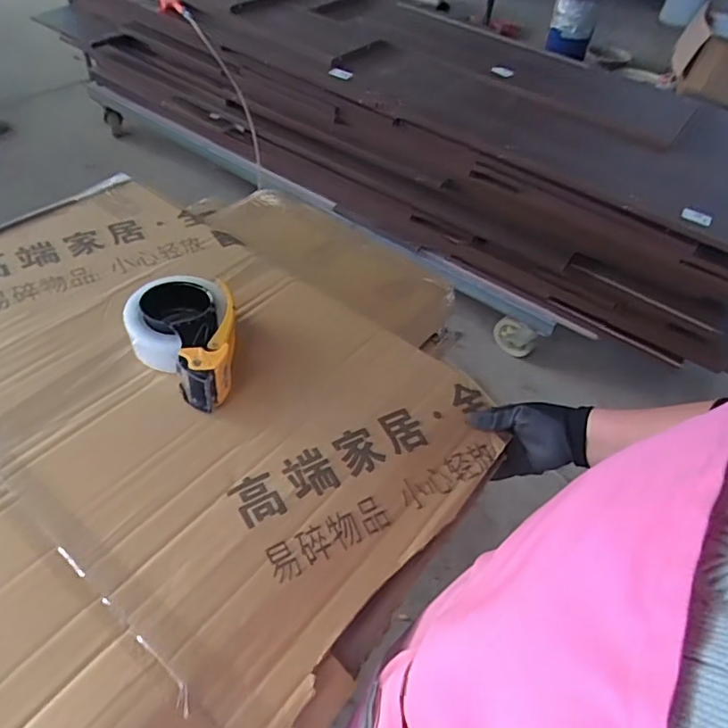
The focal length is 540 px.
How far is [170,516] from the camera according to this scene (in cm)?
51.1

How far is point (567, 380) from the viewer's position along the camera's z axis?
1865 millimetres

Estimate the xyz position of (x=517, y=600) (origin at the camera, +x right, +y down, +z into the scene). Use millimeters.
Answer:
(74, 114, 260)

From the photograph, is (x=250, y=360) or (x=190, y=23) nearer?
(x=250, y=360)

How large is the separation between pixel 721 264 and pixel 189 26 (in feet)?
5.45

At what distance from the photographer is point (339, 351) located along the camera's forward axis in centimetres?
67.9

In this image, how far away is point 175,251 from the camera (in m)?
0.75

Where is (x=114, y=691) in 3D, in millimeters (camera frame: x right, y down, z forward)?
(-192, 252, 415)

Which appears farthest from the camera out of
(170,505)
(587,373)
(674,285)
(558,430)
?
(587,373)

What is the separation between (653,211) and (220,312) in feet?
3.81

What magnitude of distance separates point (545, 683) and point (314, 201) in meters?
1.88

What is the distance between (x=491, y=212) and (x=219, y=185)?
1398 mm

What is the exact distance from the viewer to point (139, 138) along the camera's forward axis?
2347 mm

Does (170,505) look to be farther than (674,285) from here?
No

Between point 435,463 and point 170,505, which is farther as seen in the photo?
point 435,463

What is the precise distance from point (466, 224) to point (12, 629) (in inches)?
57.74

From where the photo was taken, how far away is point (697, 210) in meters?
1.32

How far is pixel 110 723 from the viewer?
400mm

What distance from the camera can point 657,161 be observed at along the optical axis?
147.2cm

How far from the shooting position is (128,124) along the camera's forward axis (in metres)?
2.27

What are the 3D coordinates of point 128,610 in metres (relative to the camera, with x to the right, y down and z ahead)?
(-0.195, 0.205, 0.449)

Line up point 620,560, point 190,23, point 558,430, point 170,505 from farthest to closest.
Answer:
point 190,23
point 558,430
point 170,505
point 620,560

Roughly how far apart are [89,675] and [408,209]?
148.6 centimetres
